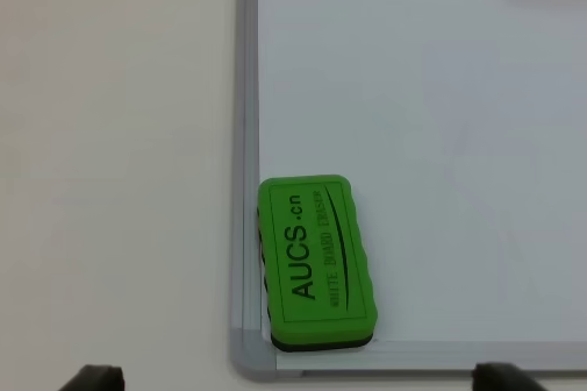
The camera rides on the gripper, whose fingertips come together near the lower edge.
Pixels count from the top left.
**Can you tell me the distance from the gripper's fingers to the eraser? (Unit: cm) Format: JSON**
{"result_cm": 29.0}

